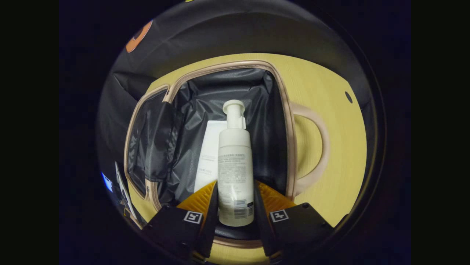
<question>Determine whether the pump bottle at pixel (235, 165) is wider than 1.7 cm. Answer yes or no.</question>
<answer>yes</answer>
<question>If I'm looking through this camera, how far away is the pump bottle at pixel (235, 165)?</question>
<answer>Close to 127 mm.</answer>
